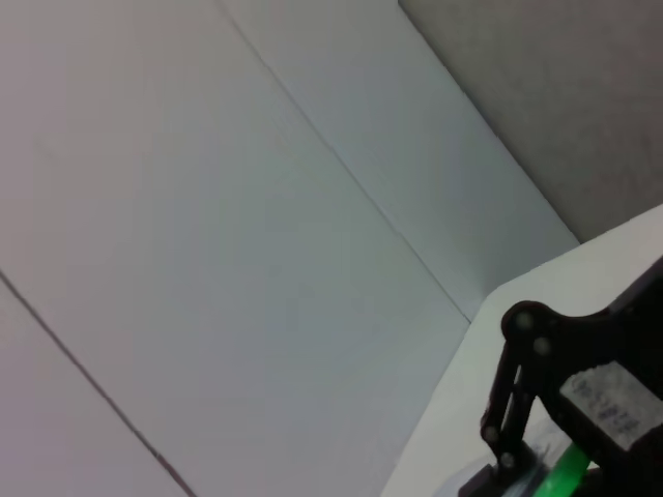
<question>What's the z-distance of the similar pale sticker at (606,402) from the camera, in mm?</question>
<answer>about 172 mm</answer>
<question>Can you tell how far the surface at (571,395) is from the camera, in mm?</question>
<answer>about 173 mm</answer>
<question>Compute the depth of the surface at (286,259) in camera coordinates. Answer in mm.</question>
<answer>about 589 mm</answer>
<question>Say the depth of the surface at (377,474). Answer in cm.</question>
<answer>about 54.7 cm</answer>
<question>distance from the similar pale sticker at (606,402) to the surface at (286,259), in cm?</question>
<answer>about 43.3 cm</answer>
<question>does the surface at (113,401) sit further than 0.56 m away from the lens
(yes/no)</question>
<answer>no</answer>
